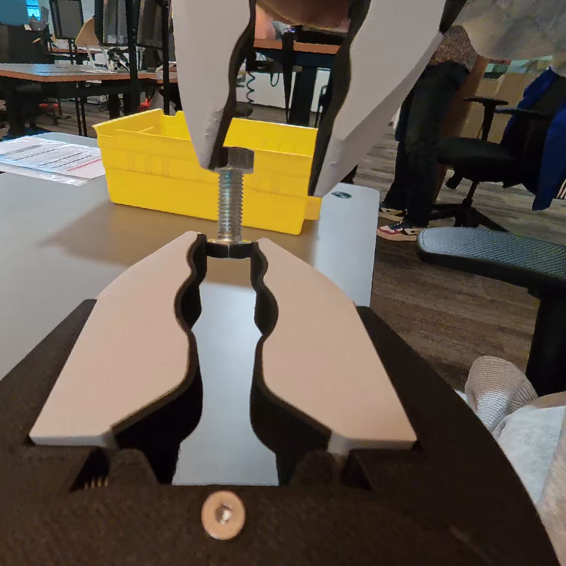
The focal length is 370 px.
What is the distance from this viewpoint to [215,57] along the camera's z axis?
0.331ft

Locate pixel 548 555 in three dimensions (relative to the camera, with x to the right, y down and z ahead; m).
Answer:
(0.034, 0.036, 0.058)

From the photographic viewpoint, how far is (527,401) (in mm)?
370

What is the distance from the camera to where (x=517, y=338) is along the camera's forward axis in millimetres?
1703

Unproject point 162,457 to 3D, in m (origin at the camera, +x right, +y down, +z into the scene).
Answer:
(-0.068, 0.092, 0.193)

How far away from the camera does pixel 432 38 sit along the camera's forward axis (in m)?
0.11

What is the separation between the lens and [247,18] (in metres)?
0.10

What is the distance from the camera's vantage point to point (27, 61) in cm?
286.4

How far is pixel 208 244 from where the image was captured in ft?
0.42

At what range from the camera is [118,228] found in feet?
1.38

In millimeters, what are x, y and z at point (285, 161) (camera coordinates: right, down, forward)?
(-5, -140, 413)

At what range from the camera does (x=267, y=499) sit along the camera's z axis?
0.05 m
